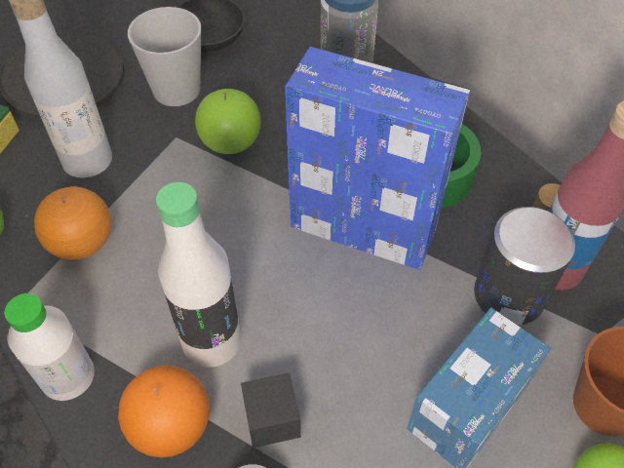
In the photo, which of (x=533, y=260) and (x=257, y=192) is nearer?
(x=533, y=260)

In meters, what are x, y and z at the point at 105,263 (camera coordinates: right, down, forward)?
(-0.223, 0.032, 0.771)

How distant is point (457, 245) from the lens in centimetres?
78.6

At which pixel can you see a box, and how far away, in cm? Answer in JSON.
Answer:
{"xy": [370, 153], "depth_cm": 65.1}

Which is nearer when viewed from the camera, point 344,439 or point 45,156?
point 344,439

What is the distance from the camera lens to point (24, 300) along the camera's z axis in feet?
1.947

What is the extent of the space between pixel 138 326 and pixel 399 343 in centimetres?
26.5

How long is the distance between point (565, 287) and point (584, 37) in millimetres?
372

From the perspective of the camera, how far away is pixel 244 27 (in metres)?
1.000

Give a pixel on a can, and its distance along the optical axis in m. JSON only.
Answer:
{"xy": [524, 263], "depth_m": 0.642}

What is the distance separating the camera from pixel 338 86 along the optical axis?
0.625m

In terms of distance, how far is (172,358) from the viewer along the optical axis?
0.706 meters

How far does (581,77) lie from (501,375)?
0.528 metres

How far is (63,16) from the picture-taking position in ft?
3.327

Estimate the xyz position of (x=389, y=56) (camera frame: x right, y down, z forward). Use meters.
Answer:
(0.105, -0.242, 0.966)

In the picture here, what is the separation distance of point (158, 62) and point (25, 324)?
0.380 meters

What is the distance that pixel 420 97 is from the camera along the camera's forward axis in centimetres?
61.8

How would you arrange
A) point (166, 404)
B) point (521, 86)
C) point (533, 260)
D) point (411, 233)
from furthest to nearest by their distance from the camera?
1. point (521, 86)
2. point (411, 233)
3. point (533, 260)
4. point (166, 404)

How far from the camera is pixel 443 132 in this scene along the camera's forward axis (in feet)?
1.953
